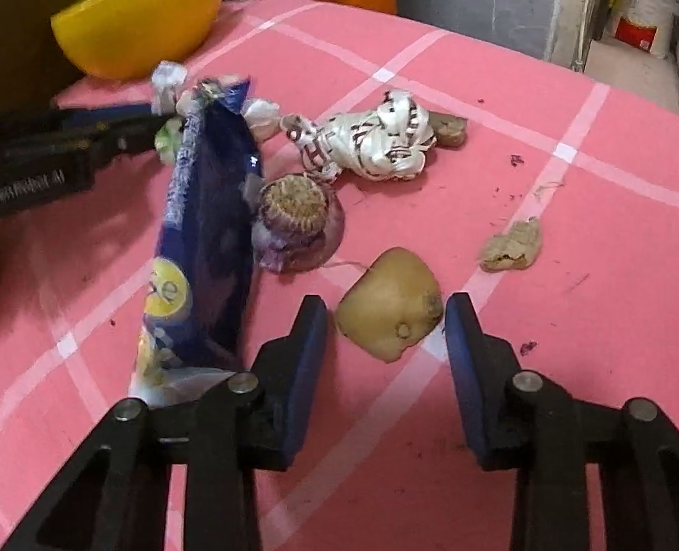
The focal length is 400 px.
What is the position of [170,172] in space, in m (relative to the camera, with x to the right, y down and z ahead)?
(-0.084, -0.047, 0.177)

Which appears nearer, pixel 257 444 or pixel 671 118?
pixel 257 444

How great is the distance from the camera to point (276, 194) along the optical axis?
5.36 inches

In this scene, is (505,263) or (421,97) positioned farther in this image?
(421,97)

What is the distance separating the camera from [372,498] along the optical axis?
0.320 ft

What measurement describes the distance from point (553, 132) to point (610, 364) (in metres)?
0.11

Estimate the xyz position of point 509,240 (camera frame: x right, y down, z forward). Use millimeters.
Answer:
(58, -11, 127)

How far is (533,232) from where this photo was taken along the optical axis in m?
0.13

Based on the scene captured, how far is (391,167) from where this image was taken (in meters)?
0.14

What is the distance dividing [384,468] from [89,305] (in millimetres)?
130

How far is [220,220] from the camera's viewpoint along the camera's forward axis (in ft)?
0.42

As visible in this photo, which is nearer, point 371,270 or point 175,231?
point 175,231

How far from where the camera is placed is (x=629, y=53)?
0.90m

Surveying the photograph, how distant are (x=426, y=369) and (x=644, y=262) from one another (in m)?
0.09

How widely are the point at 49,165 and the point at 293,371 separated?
0.363 ft

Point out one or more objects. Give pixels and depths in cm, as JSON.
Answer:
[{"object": "peel scrap", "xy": [511, 245], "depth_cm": 12.5}, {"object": "long dark blue packet", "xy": [210, 214], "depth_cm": 12.1}, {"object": "white printed wrapper", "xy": [383, 142], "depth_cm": 13.8}, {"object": "garlic bulb", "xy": [295, 207], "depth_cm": 13.5}]

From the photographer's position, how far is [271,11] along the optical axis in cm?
24.5

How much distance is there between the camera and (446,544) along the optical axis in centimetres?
8.6
